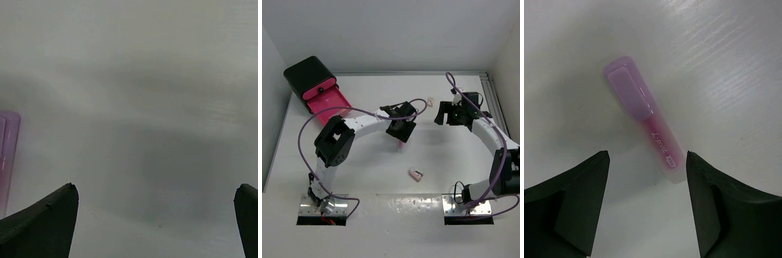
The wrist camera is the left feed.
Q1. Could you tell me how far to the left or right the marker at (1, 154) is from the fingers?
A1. It comes to 0.151 m to the left.

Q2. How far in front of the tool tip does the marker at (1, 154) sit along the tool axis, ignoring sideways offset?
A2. Something like 0.104 m.

